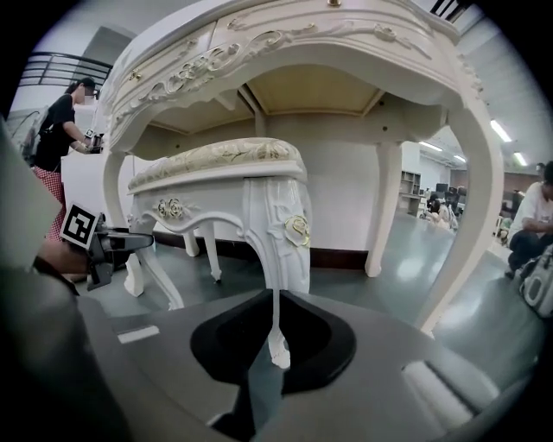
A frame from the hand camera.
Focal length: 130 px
Query: Say the depth of pixel [280, 184]. Report lengths in centimeters. Format: JSON
Result: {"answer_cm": 11.3}
Query: Which of these two is further from the camera: pixel [170, 138], pixel [345, 132]? Format: JSON
Result: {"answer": "pixel [170, 138]"}
Query: Is pixel [231, 234] or pixel [245, 118] the nearer one? Format: JSON
Result: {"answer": "pixel [245, 118]"}
Query: What is the Euclidean distance between pixel [245, 118] and pixel [231, 234] (centimeters)? Format: JSON
Result: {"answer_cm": 50.3}
Query: dist pixel [170, 138] to pixel [280, 184] (centimeters)? Format: JSON
Result: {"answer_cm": 74.4}
